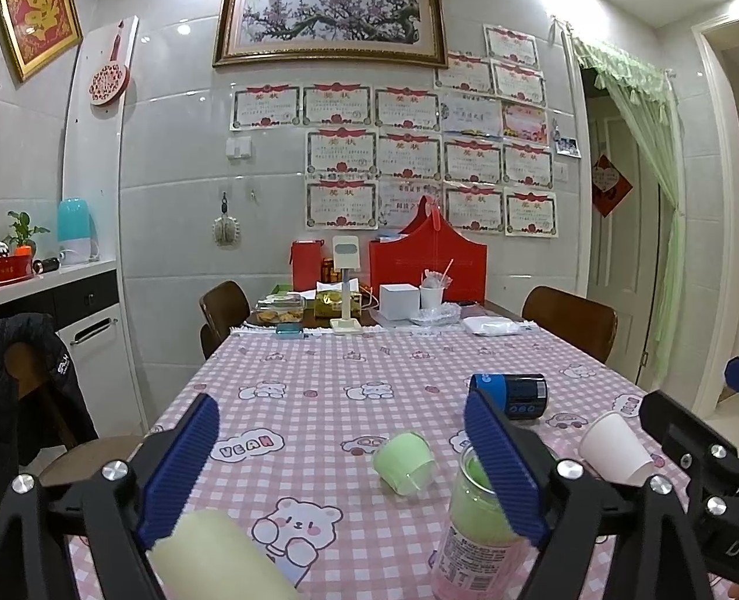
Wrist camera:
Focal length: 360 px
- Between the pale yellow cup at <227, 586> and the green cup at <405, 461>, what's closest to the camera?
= pale yellow cup
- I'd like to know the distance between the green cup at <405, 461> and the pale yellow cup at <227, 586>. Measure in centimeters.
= 21.0
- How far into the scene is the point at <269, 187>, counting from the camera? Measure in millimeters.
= 1294
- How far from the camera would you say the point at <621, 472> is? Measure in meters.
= 0.278
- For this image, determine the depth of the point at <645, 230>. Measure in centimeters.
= 176.1
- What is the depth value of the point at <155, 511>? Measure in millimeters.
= 62
